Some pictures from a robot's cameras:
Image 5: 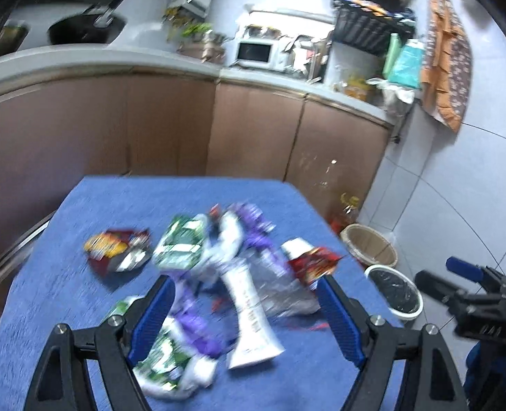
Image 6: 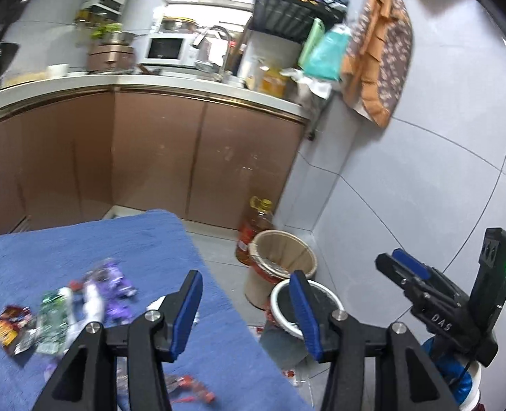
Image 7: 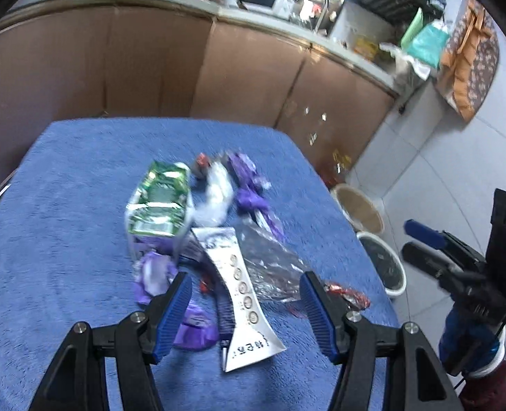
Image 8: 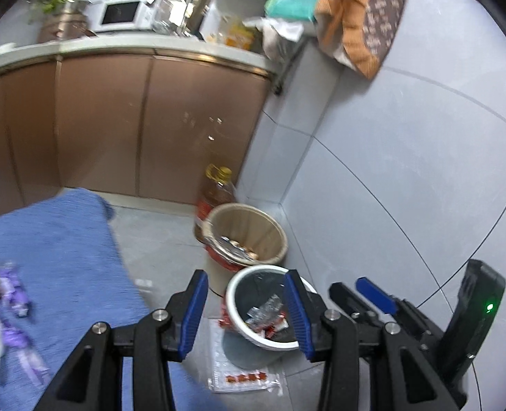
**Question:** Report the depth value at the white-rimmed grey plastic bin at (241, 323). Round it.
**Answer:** 39 centimeters from the camera.

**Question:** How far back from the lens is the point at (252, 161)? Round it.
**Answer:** It's about 80 centimeters away.

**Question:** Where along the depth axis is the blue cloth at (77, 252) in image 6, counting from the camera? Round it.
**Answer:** 31 centimeters.

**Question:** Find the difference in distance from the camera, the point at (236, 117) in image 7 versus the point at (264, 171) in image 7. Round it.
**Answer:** It's 64 centimeters farther away.

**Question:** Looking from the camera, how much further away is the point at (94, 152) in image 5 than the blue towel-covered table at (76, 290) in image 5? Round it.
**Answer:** That's about 24 centimeters.

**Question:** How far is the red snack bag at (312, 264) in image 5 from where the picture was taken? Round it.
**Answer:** Its depth is about 26 centimeters.

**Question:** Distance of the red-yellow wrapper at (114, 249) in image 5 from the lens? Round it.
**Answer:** About 22 centimeters from the camera.

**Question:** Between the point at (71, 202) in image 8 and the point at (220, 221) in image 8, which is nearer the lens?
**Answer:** The nearer one is the point at (71, 202) in image 8.

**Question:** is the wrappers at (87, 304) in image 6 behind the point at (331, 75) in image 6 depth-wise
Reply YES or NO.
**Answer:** NO

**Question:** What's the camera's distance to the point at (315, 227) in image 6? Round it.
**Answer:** The point at (315, 227) in image 6 sits about 95 centimeters away.

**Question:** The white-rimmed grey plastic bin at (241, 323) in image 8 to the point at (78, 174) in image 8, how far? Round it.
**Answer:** Around 97 centimeters.

